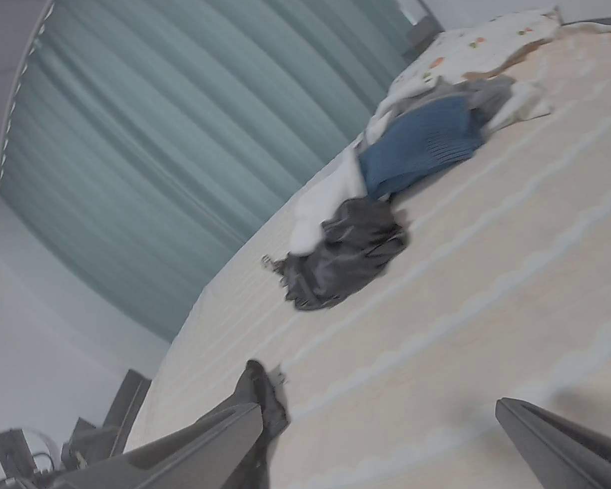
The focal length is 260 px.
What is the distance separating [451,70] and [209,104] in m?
1.403

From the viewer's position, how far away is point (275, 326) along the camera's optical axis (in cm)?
40.8

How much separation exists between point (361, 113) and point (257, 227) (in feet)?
3.260

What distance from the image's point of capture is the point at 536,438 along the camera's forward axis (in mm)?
41

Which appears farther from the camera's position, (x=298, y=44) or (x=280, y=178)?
(x=280, y=178)

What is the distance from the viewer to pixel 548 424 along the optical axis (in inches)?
1.63

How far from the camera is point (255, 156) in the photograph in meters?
1.597

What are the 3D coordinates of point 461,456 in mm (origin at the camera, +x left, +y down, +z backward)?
(-79, 114, -93)

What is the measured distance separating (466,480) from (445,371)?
0.071 m

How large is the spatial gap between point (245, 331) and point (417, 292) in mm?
395

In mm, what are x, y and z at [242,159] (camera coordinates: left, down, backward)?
(400, -523, -1615)

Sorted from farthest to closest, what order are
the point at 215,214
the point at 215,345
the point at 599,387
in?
the point at 215,214
the point at 215,345
the point at 599,387

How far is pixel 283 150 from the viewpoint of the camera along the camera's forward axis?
1560 millimetres

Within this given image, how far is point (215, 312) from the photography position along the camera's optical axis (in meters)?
0.898

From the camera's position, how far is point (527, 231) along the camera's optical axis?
15.4 centimetres

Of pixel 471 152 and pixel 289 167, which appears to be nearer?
pixel 471 152

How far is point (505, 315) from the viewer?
0.130 meters

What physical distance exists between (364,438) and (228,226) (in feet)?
5.932

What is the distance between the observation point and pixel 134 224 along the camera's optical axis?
1893 mm

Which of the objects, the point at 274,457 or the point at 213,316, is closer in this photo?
the point at 274,457

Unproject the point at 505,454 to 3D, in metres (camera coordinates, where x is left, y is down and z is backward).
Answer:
(-0.094, 0.104, -0.077)

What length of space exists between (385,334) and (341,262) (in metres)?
0.098

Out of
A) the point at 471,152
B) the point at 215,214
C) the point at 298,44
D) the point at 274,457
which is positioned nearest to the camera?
the point at 274,457
